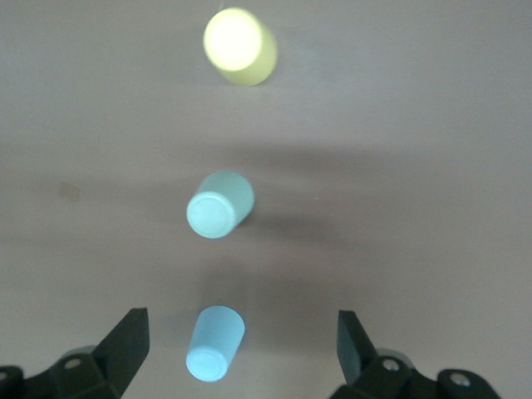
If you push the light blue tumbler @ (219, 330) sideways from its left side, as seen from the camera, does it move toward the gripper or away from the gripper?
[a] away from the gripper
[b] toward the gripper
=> b
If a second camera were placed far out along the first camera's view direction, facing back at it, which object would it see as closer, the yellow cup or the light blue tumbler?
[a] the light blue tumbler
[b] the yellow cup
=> a
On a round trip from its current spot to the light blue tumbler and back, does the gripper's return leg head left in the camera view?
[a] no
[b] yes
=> a
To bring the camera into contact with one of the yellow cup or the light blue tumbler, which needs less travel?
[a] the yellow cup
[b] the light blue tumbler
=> a
